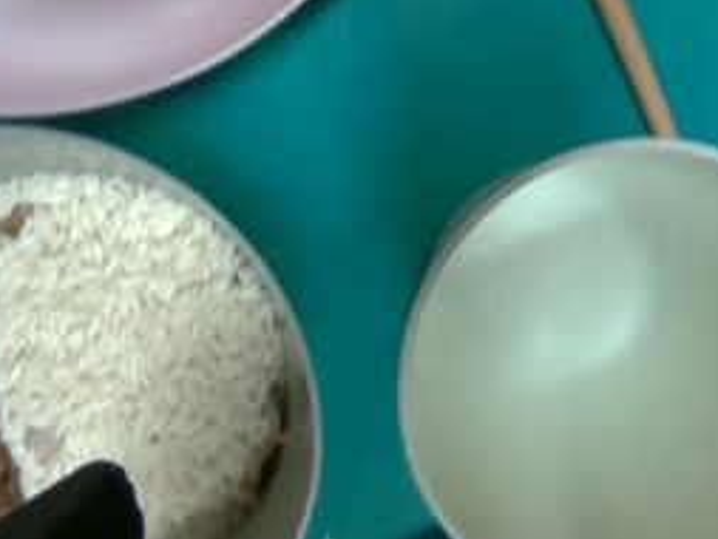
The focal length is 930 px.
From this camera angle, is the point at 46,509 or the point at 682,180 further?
the point at 682,180

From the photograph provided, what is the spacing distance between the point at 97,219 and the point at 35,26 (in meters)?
0.044

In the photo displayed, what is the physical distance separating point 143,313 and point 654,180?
12.2 centimetres

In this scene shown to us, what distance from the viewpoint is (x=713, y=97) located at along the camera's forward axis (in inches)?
8.56

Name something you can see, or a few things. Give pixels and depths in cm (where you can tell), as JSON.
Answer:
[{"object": "small white cup", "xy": [631, 373]}, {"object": "teal tray", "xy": [410, 103], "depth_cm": 22.1}]

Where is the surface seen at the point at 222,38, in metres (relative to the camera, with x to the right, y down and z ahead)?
(-0.029, -0.050, 0.201)

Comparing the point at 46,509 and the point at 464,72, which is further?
the point at 464,72

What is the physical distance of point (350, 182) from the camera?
0.737 feet

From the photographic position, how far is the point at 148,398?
0.712ft

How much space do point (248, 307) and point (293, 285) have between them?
0.016 m

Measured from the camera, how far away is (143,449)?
21.9cm

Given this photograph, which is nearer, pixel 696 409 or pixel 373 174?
pixel 696 409

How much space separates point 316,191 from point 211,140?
0.091 ft

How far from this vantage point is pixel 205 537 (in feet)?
0.734

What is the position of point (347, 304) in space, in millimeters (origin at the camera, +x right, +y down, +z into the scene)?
(-2, 8, 230)

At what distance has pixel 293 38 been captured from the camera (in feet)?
0.719

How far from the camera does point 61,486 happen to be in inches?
3.57

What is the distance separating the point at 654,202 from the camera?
149mm
